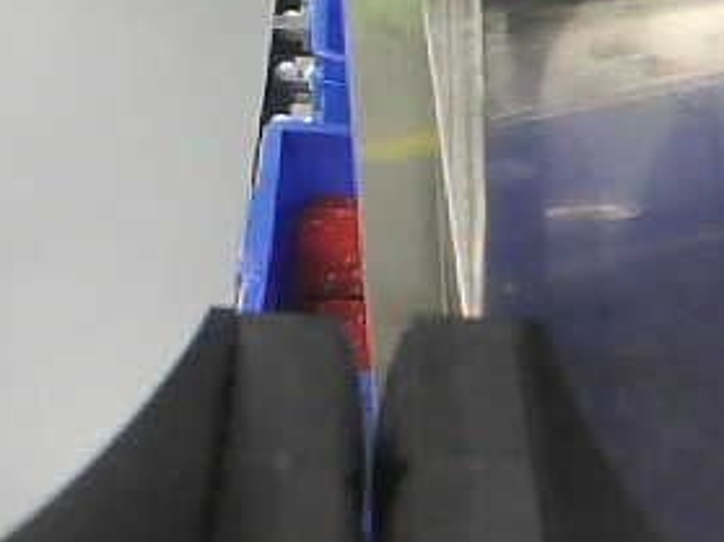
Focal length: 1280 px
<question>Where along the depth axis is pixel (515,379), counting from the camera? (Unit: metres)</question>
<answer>0.105 metres.</answer>
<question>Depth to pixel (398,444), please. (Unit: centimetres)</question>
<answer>About 9.9 centimetres from the camera.</answer>
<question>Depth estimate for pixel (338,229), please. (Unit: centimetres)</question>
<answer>Its depth is about 104.1 centimetres.</answer>
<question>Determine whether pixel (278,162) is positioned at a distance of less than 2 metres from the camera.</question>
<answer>Yes.</answer>
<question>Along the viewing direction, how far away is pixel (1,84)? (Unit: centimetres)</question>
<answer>It's 223.3 centimetres away.</answer>
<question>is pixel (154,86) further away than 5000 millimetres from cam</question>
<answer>No.</answer>
